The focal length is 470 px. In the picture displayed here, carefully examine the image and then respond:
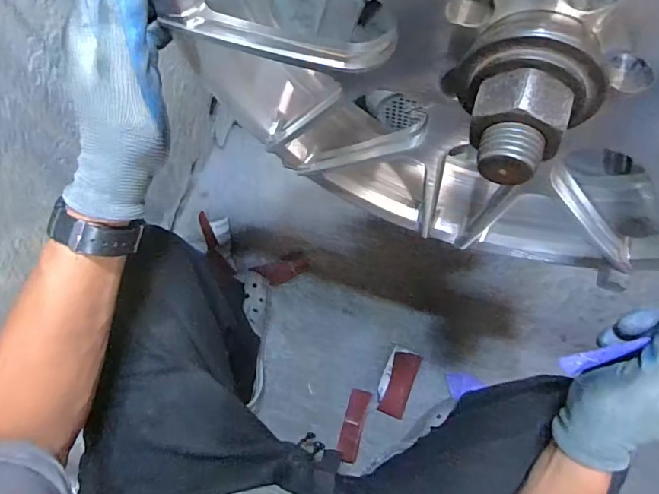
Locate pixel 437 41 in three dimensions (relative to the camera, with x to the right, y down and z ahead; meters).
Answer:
(0.074, -0.142, 0.323)

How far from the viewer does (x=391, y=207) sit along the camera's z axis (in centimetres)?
54.2

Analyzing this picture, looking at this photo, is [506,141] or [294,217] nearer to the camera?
[506,141]

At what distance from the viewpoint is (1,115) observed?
0.532 meters

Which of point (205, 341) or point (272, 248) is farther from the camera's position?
point (272, 248)

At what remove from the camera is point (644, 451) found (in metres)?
0.807

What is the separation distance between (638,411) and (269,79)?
1.315ft

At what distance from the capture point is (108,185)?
1.005 ft

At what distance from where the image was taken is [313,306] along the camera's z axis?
36.15 inches

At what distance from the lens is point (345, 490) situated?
1.652 ft

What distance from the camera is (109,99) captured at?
282 millimetres

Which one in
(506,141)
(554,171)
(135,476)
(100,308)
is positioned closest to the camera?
(506,141)

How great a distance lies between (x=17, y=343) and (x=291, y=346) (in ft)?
1.998

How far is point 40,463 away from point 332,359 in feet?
1.988

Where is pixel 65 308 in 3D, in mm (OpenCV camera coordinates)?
(-187, 44, 332)

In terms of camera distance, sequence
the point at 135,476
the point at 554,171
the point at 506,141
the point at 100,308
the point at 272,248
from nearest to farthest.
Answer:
the point at 506,141 → the point at 100,308 → the point at 554,171 → the point at 135,476 → the point at 272,248

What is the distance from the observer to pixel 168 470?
1.514 ft

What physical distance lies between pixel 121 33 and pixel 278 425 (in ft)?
2.454

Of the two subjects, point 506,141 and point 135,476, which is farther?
point 135,476

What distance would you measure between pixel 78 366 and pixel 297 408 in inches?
22.72

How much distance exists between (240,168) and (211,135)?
9.4 centimetres

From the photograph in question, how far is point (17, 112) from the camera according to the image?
1.808 ft

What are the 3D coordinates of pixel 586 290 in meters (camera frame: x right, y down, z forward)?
(0.506, 0.086, 0.923)
